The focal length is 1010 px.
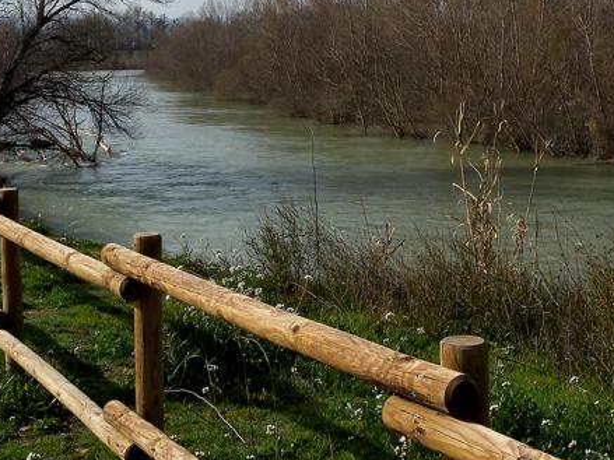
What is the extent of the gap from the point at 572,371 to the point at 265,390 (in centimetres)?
247

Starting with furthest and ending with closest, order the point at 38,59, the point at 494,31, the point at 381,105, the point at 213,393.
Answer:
the point at 381,105, the point at 494,31, the point at 38,59, the point at 213,393

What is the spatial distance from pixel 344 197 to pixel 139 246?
56.3 ft

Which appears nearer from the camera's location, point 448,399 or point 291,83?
point 448,399

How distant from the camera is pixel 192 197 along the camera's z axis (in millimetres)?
21910

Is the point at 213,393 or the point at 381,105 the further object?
the point at 381,105

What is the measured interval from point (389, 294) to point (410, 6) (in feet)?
94.5

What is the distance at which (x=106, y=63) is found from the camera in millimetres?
27665

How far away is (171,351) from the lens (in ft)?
22.0

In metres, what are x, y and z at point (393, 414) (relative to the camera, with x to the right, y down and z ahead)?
(0.27, 0.57, 3.21)

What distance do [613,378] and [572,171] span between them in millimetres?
21405

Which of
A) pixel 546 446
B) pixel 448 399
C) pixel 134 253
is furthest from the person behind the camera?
pixel 546 446

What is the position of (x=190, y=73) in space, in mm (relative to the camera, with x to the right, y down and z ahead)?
(-8786, -11900, 76153)

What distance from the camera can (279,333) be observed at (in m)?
3.72

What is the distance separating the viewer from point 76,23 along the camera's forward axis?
27352 mm

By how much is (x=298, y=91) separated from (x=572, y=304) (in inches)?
1588

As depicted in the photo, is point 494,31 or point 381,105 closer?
point 494,31

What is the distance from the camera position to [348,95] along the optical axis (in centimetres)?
4212

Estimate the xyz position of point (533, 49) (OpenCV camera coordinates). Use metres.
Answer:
(7.19, -5.72, 31.50)

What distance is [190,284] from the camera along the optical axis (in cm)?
435

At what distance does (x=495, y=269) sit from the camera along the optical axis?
30.1 feet

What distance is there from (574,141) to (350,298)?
23430 mm

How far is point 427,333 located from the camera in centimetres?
841
